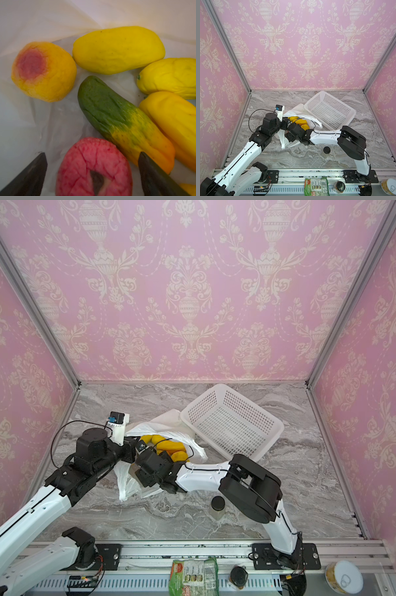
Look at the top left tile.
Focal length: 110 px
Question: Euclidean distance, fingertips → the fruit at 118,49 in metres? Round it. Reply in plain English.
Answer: The separation between the fingertips and the fruit at 118,49 measures 0.11 m.

